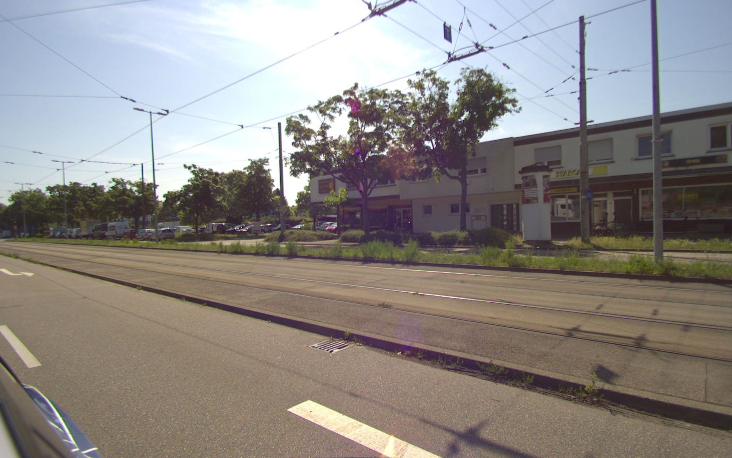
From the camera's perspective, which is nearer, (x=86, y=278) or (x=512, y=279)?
(x=512, y=279)

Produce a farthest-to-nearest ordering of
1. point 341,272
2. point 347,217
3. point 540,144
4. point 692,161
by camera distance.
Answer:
point 347,217 → point 540,144 → point 692,161 → point 341,272

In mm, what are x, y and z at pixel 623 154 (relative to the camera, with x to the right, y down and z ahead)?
(15961, -4306, 23027)

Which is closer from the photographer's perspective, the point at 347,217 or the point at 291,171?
the point at 291,171

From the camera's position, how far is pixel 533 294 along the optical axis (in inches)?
288

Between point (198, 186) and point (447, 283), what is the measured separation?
40498 millimetres

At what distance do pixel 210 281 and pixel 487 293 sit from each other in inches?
287

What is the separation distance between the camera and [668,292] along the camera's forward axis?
23.3ft

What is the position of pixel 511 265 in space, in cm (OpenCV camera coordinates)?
(423, 101, 1062)

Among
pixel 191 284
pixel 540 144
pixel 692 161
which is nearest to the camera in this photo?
pixel 191 284

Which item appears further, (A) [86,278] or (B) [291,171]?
(B) [291,171]

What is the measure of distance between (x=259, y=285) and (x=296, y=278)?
48.5 inches

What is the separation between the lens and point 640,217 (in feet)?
79.2

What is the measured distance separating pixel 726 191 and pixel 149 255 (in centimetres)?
3680

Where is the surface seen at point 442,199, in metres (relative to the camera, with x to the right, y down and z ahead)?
(7.21, -2.41, 33.27)

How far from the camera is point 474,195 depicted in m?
31.3

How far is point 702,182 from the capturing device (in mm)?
22243

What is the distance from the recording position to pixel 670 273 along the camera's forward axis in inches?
326

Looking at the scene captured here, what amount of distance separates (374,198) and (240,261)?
20711 millimetres

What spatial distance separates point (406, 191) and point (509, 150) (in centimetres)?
924

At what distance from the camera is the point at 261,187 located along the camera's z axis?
160 ft

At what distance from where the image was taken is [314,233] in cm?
3826

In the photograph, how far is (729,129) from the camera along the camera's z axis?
23.0 meters
